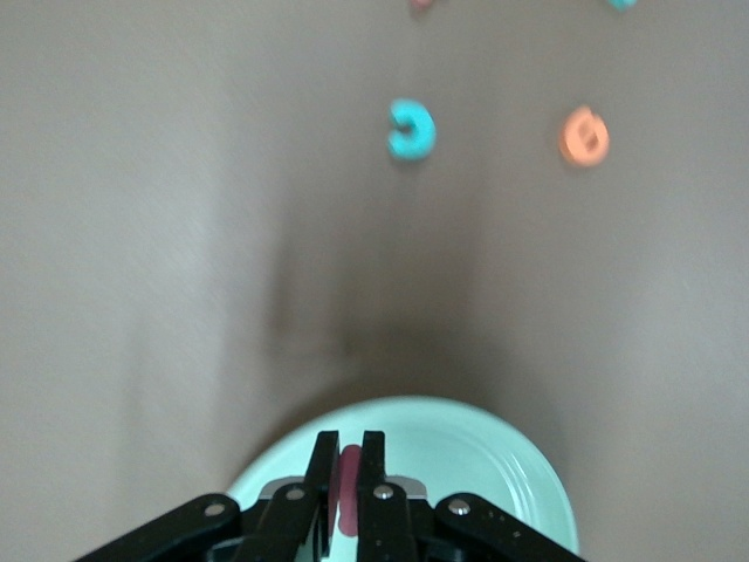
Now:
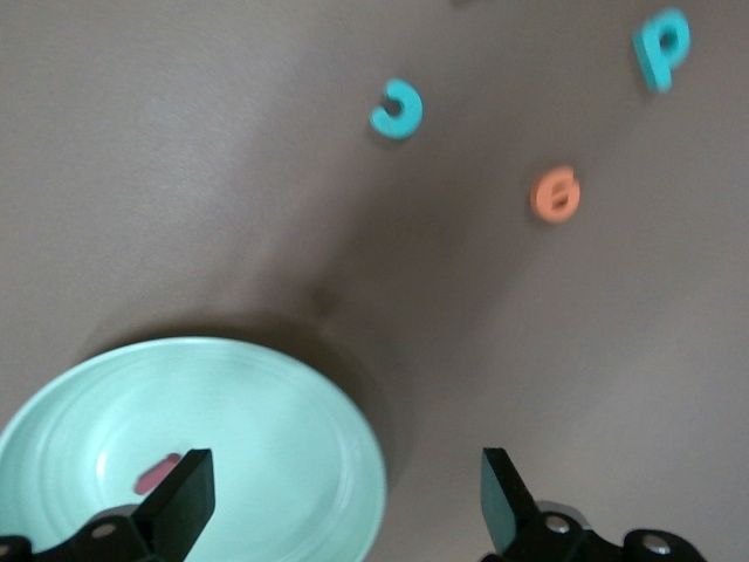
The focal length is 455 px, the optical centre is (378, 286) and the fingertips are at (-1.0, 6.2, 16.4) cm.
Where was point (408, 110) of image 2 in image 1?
[420, 125]
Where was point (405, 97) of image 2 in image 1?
[412, 115]
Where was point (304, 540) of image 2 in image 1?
out of view
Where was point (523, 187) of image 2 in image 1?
[551, 145]
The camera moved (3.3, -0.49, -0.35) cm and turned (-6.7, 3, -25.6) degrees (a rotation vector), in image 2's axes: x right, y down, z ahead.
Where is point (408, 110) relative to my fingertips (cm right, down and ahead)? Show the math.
In image 1: (420, 125)
Lens distortion: small
With the camera's turn undone = (420, 125) rotated by (6.7, -3, 25.6) degrees = (478, 96)
Shift in x = 478 - 408 = 70 px
Pixels from centre = 478 - 378 = 100 px
Depth = (focal length * move right - pixels from centre * move ahead) / shift = (455 * 3.3 - 100 * (-0.35)) / 70 = (1501.5 - (-35)) / 70 = 1536.5 / 70 = 21.9 cm
Right of the camera = (x - centre x) * depth / focal length = (408 - 378) * 21.9 / 455 = 1.4 cm
Down from the camera = (y - centre y) * depth / focal length = (110 - 286) * 21.9 / 455 = -8.5 cm
Offset = (right, down, depth) - fingertips = (1.4, -8.5, 21.9) - (-1.0, 6.2, 16.4) = (2.4, -14.7, 5.5) cm
Would closing now pinch that exact spot? no
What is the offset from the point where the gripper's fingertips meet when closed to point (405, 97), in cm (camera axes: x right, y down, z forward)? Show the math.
In image 1: (412, 115)
Lens distortion: small
With the camera's turn undone = (412, 115) rotated by (6.7, -3, 25.6) degrees = (475, 83)
Shift in x = 475 - 405 = 70 px
Pixels from centre = 475 - 378 = 97 px
Depth = (focal length * move right - pixels from centre * move ahead) / shift = (455 * 3.3 - 97 * (-0.35)) / 70 = (1501.5 - (-33.95)) / 70 = 1535.45 / 70 = 21.9 cm
Right of the camera = (x - centre x) * depth / focal length = (405 - 378) * 21.9 / 455 = 1.3 cm
Down from the camera = (y - centre y) * depth / focal length = (97 - 286) * 21.9 / 455 = -9.1 cm
Offset = (right, down, depth) - fingertips = (1.3, -9.1, 21.9) - (-1.0, 6.2, 16.4) = (2.3, -15.3, 5.5) cm
Would closing now pinch that exact spot? no
